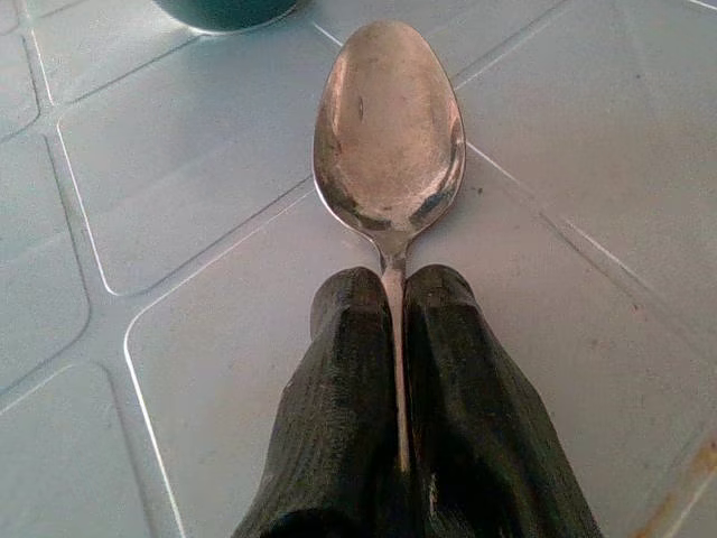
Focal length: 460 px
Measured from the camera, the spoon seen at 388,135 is 5 in away.
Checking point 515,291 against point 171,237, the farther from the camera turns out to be point 171,237.
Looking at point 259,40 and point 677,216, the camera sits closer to point 677,216.
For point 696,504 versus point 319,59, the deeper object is point 319,59.
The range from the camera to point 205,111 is 6 in.
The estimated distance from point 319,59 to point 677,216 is 5 in.
